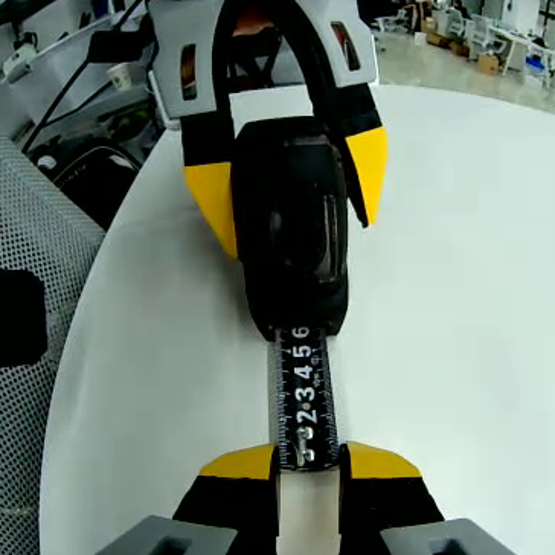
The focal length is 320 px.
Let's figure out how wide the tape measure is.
0.022 meters.
